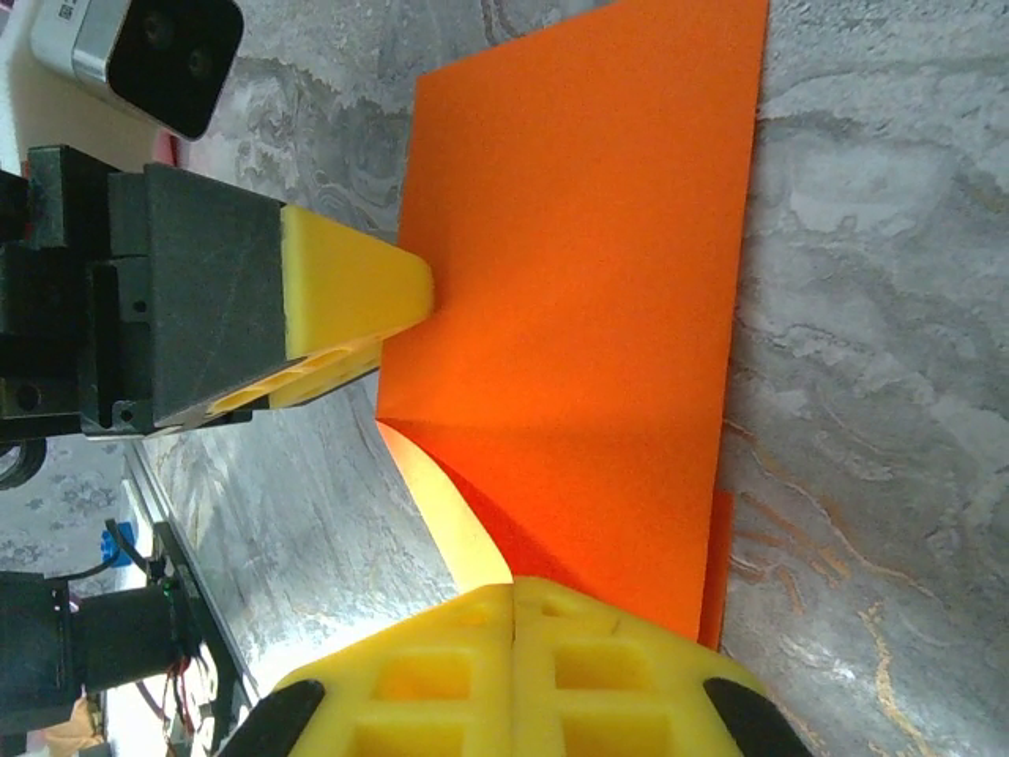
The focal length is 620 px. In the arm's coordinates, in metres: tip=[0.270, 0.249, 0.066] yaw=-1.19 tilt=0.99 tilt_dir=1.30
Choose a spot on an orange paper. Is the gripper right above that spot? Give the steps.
Orange paper: at (576, 196)
Going straight down, the gripper lands at: (684, 569)
Gap right in the image ≈ -0.022 m
Gap up in the image ≈ 0.081 m
Image right, in the arm's axes = (cos(yaw), sin(yaw)) = (cos(-1.19), sin(-1.19)) = (0.372, -0.928)
Image up, in the arm's axes = (-sin(yaw), cos(yaw)) = (0.928, 0.372)
Move = gap right * image right + gap up * image up = -0.022 * (0.372, -0.928) + 0.081 * (0.928, 0.372) = (0.067, 0.051) m
Goal = tip + move = (0.270, 0.249) + (0.067, 0.051) = (0.337, 0.300) m
Length of the move = sqrt(0.067^2 + 0.051^2) = 0.084 m
Lined up (within 0.02 m)? 0.084 >= 0.02, so no
